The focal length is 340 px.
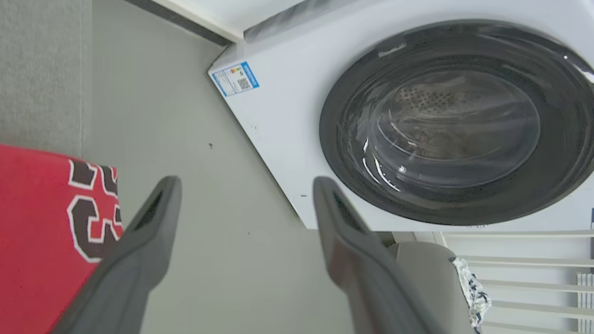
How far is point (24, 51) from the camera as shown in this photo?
180mm

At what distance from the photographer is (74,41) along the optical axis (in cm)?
21.2

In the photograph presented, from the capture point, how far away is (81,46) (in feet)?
0.713

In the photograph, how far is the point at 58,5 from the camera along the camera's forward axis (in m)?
0.199

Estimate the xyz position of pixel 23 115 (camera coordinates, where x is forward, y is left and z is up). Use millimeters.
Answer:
(179, 167, 32)

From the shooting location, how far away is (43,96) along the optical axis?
0.625ft

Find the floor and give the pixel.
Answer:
[174, 96]

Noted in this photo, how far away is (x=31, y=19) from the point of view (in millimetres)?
182

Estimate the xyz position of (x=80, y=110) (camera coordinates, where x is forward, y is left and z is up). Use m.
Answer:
(0.215, 0.153, 0.041)

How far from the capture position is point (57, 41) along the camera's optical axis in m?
0.199

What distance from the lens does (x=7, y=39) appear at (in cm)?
17.0
